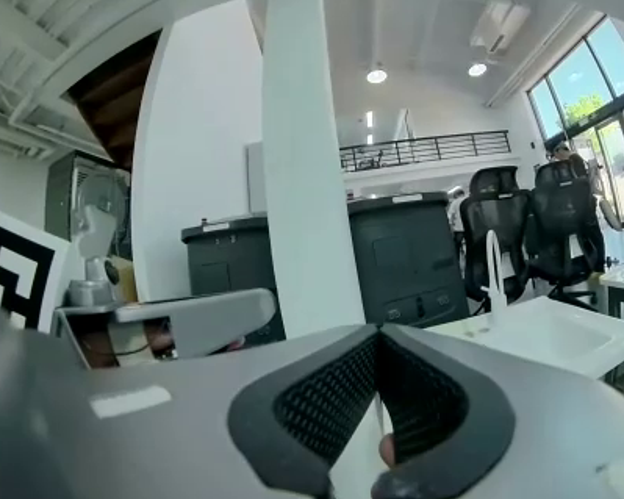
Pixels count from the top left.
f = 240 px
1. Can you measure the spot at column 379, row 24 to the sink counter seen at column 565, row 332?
20.4 ft
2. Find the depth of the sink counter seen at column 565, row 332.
1.6 ft
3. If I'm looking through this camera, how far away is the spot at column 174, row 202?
4.2 ft
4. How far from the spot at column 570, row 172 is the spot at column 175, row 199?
8.0 ft
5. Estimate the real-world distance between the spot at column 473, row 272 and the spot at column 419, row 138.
18.5 ft
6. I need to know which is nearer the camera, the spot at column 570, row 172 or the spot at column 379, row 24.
the spot at column 570, row 172
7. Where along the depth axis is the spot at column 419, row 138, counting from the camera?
17.8 ft
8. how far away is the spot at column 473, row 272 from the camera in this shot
3.9 ft
